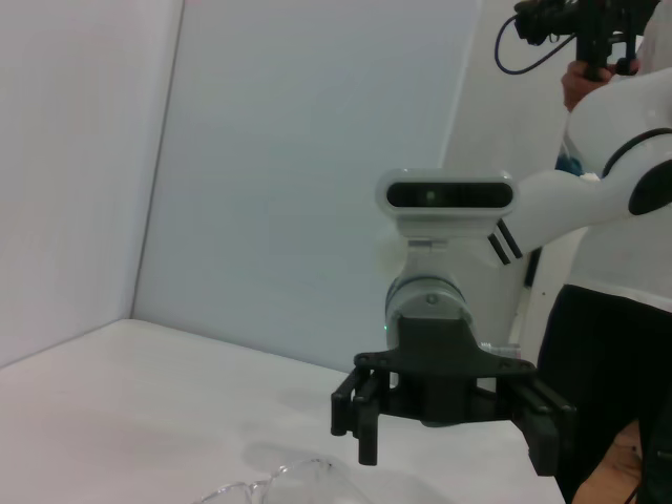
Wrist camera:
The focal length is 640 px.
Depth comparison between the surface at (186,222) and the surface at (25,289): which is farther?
The surface at (186,222)

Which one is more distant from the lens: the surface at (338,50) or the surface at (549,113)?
The surface at (549,113)

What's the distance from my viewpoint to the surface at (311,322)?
Roughly 92.2 cm

